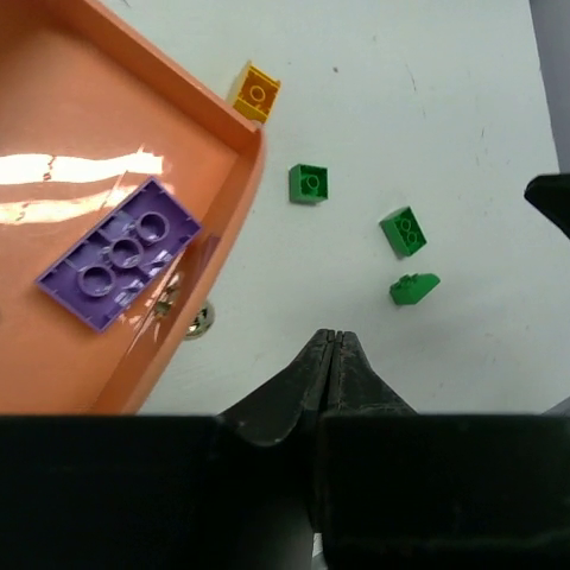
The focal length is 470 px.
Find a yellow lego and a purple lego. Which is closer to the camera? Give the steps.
Yellow lego: at (254, 92), depth ≈ 40.7 cm
Purple lego: at (114, 261), depth ≈ 19.3 cm
Comparison: 19.3 < 40.7
Closer: purple lego
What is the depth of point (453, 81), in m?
0.599
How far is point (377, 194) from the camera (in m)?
0.520
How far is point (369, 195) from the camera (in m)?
0.514
